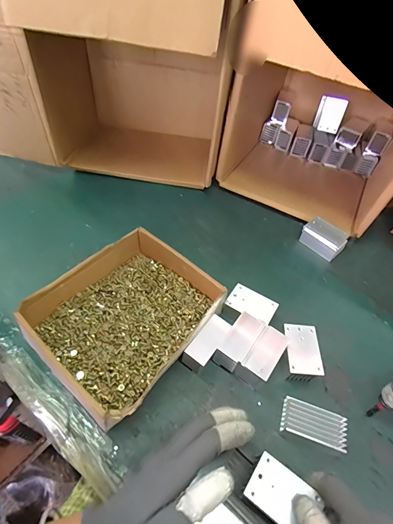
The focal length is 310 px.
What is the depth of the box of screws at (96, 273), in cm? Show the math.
Edge pixels: (58, 380), (193, 263)
Actual size: about 23.9 cm
Size in pixels = sqrt((193 - 58)^2 + (380 - 263)^2) = 179 px
Distance = focal length * actual size / size in pixels = 310 * 23.9 / 179 = 41.4 cm
